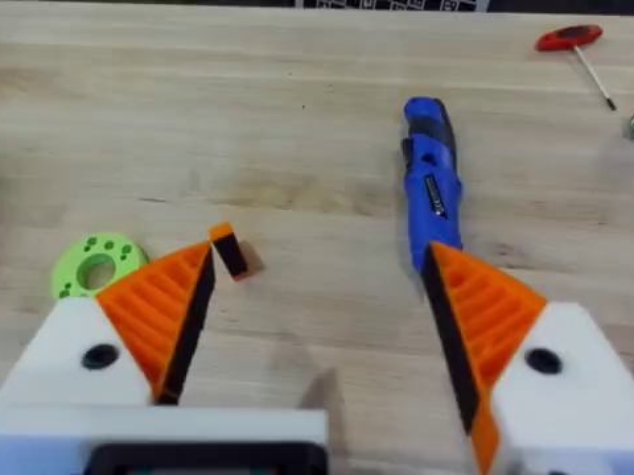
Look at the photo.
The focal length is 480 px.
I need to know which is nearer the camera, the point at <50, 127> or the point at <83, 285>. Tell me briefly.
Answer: The point at <83, 285> is the nearer one.
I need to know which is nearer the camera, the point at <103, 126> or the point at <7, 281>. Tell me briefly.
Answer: The point at <7, 281> is the nearer one.
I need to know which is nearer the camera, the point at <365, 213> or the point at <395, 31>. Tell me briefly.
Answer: The point at <365, 213> is the nearer one.
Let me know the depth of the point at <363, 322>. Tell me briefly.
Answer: The camera is 0.449m from the point at <363, 322>.
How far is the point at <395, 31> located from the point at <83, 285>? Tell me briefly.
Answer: Around 0.478m, point to point.
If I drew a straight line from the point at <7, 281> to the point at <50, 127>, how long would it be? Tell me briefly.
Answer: 0.201m
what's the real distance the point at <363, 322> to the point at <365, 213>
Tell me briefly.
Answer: Approximately 0.116m.
